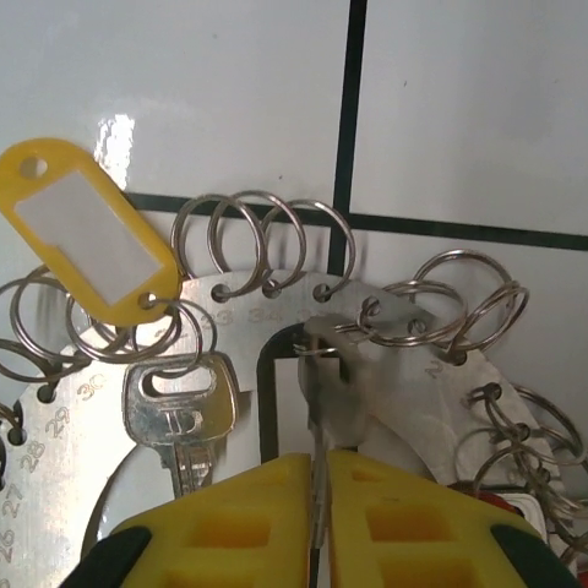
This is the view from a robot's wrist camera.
Query: how much to nudge the hand left or right for the silver key at (181,410)
Result: The side-to-side move that centers the gripper on the silver key at (181,410) is 31 millimeters to the left.
Query: Figure out the three-component gripper-frame offset to the yellow tag at (83,234).
Result: Along the gripper's own axes, the yellow tag at (83,234) is offset from the fingertips by 52 millimeters to the left, 37 millimeters up and 34 millimeters forward.
Query: How much farther forward along the tool axis is the silver key at (181,410) than the fingertips?
Result: The axial distance from the jaws to the silver key at (181,410) is 20 millimeters.
